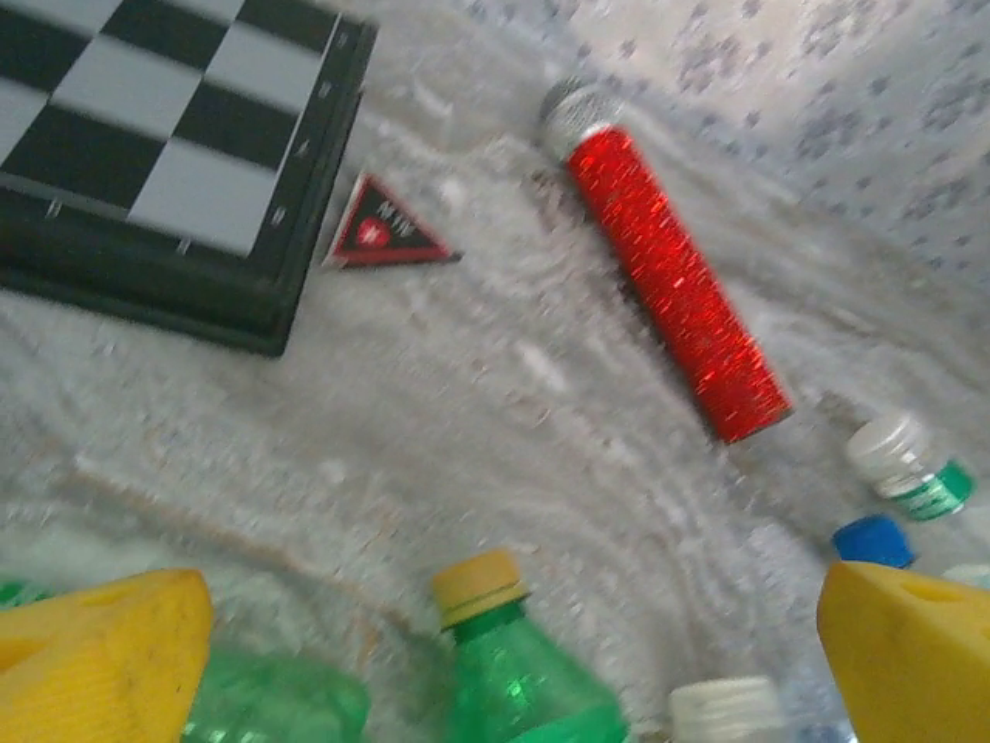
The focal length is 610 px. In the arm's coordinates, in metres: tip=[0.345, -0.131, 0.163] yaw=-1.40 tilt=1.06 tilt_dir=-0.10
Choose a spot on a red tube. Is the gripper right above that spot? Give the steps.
Red tube: at (673, 279)
Spot straight below the gripper: (356, 668)
Gap right in the picture ~ 0.142 m
Gap up in the picture ~ 0.192 m
Picture right, in the arm's axes = (cos(yaw), sin(yaw)) = (cos(-1.40), sin(-1.40)) = (0.170, -0.985)
Picture up, in the arm's axes = (-sin(yaw), cos(yaw)) = (0.985, 0.170)
Move = gap right * picture right + gap up * picture up = 0.142 * (0.170, -0.985) + 0.192 * (0.985, 0.170) = (0.213, -0.107) m
Goal = tip + move = (0.345, -0.131) + (0.213, -0.107) = (0.558, -0.238) m
Distance to move = sqrt(0.213**2 + (-0.107)**2) = 0.238 m
Lined up (within 0.02 m)? 0.238 >= 0.02, so no
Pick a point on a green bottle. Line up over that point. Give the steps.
Green bottle: at (511, 674)
Spot straight below the gripper: (356, 668)
Gap right in the picture ~ 0.045 m
Gap up in the picture ~ -0.001 m
Picture right, in the arm's axes = (cos(yaw), sin(yaw)) = (cos(-1.40), sin(-1.40)) = (0.170, -0.985)
Picture up, in the arm's axes = (-sin(yaw), cos(yaw)) = (0.985, 0.170)
Move = gap right * picture right + gap up * picture up = 0.045 * (0.170, -0.985) + (-0.001) * (0.985, 0.170) = (0.007, -0.044) m
Goal = tip + move = (0.345, -0.131) + (0.007, -0.044) = (0.352, -0.175) m
Distance to move = sqrt(0.007**2 + (-0.044)**2) = 0.045 m
Lined up already (within 0.02 m)? 0.045 >= 0.02, so no
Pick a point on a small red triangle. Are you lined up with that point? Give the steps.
Small red triangle: at (387, 236)
Spot straight below the gripper: (356, 668)
Gap right in the picture ~ -0.005 m (measured parallel to the ground, though from here the point appears right of the landing spot)
Gap up in the picture ~ 0.190 m
Picture right, in the arm's axes = (cos(yaw), sin(yaw)) = (cos(-1.40), sin(-1.40)) = (0.170, -0.985)
Picture up, in the arm's axes = (-sin(yaw), cos(yaw)) = (0.985, 0.170)
Move = gap right * picture right + gap up * picture up = -0.005 * (0.170, -0.985) + 0.190 * (0.985, 0.170) = (0.186, 0.037) m
Goal = tip + move = (0.345, -0.131) + (0.186, 0.037) = (0.531, -0.094) m
Distance to move = sqrt(0.186**2 + 0.037**2) = 0.190 m
Lined up (within 0.02 m)? 0.190 >= 0.02, so no
